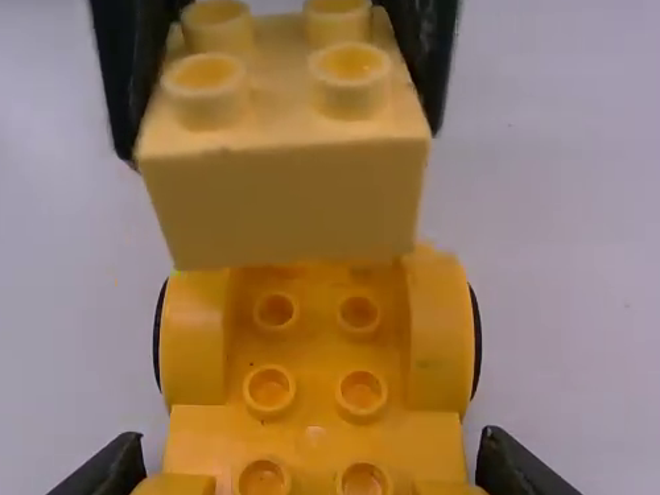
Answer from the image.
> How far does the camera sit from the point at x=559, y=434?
Close to 10.7 centimeters.
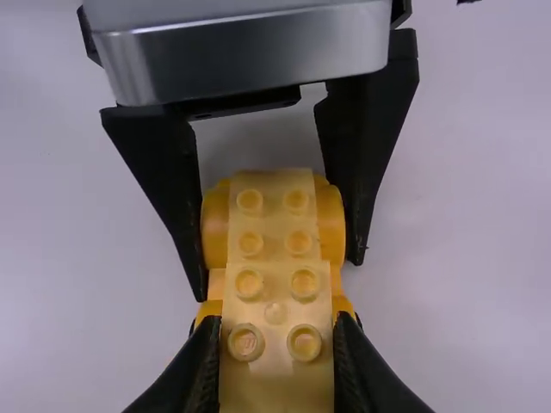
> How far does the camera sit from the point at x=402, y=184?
Close to 17.0 centimeters.
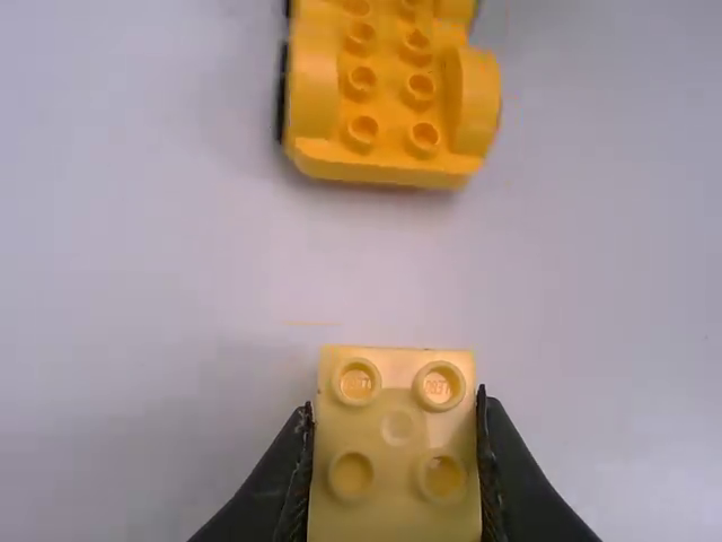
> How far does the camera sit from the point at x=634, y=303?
Close to 14.1 centimeters.
